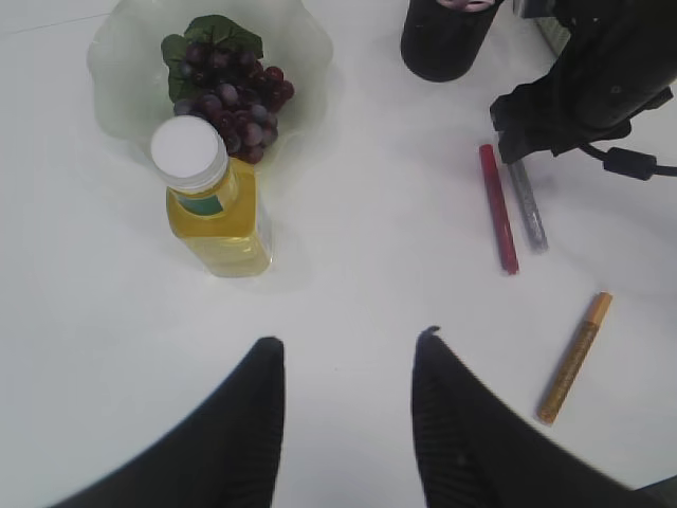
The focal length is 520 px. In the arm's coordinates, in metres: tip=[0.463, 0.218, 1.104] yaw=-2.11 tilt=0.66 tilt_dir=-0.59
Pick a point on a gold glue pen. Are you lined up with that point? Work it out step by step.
Gold glue pen: pixel (573, 355)
Where the gripper would land if lowered vertically: (325, 386)
Error right in the picture ≈ 0.214 m
Error up in the picture ≈ 0.029 m
Picture right, in the arm's axes = (cos(yaw), sin(yaw)) = (cos(-2.11), sin(-2.11)) = (-0.513, -0.858)
Picture up, in the arm's axes = (-sin(yaw), cos(yaw)) = (0.858, -0.513)
Move = error right · picture right + error up · picture up = 0.214 · (-0.513, -0.858) + 0.029 · (0.858, -0.513) = (-0.085, -0.198) m
Goal = tip + move = (0.463, 0.218) + (-0.085, -0.198) = (0.378, 0.020) m
Distance to move = √((-0.085)² + (-0.198)²) = 0.215 m
Lined up (within 0.02 m)? 0.215 ≥ 0.02, so no
